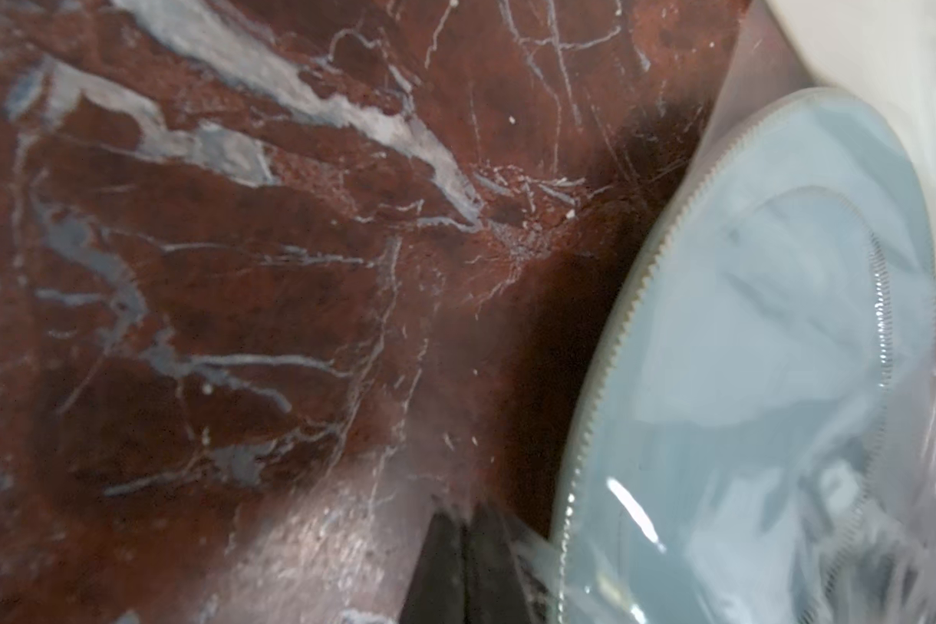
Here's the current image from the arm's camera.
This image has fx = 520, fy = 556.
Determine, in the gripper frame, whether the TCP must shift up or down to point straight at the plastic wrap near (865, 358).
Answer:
down
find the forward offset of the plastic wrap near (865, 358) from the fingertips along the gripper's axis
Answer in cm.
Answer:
10.6 centimeters
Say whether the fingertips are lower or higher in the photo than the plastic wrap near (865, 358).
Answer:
lower
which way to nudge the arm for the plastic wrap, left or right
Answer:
right
